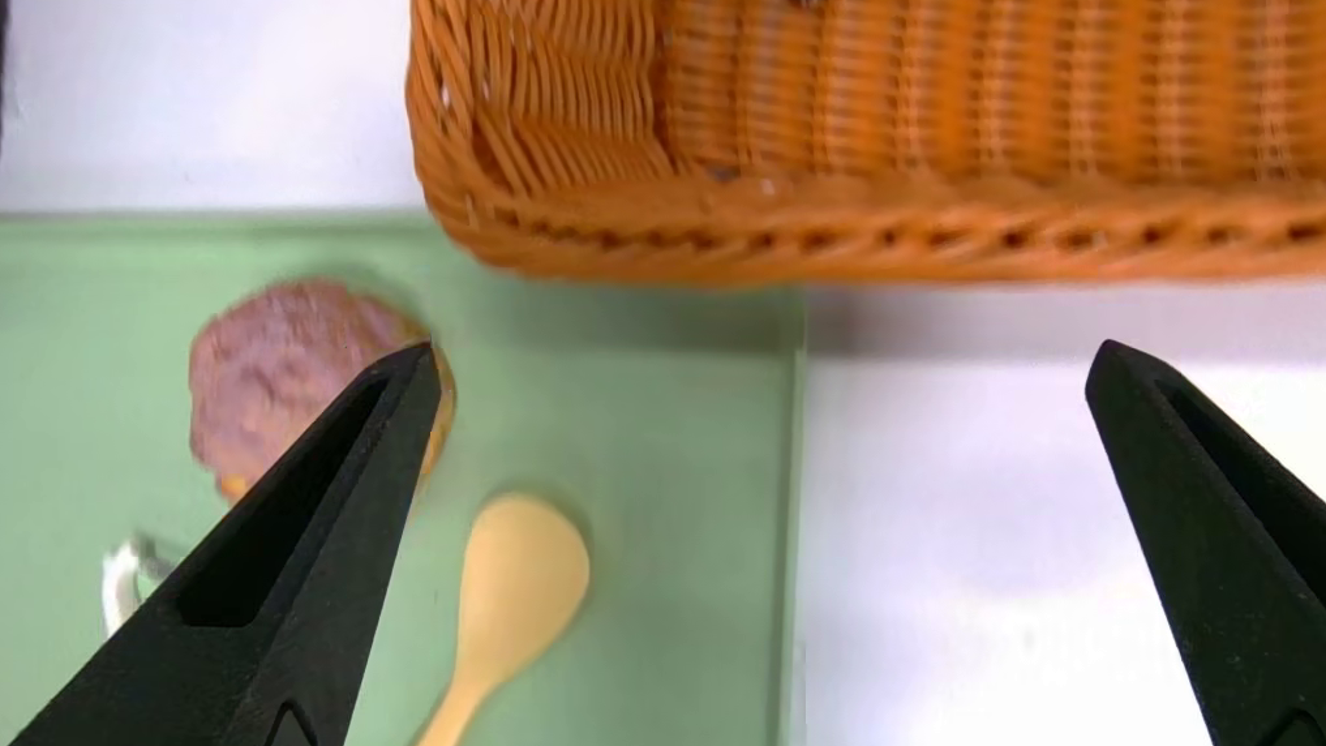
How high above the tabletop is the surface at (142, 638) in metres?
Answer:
0.198 m.
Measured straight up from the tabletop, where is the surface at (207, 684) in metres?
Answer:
0.200 m.
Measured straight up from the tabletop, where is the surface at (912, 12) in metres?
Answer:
0.018 m.
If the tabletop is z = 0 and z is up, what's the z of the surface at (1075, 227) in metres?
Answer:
0.092 m.
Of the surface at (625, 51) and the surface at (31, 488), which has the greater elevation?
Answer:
The surface at (625, 51).
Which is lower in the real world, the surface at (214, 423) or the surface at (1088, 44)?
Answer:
The surface at (1088, 44).
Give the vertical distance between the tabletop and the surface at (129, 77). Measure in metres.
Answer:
0.000 m.
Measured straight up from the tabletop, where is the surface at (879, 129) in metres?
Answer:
0.017 m.
